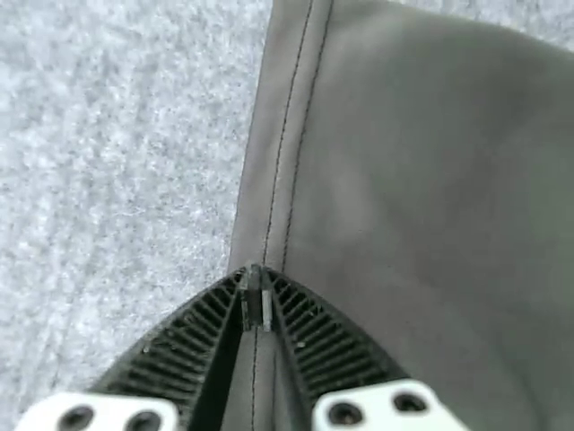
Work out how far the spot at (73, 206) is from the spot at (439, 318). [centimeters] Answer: ~12.7 cm
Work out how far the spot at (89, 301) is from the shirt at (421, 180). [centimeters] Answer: ~11.9 cm
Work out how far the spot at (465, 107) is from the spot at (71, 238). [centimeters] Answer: ~13.7 cm
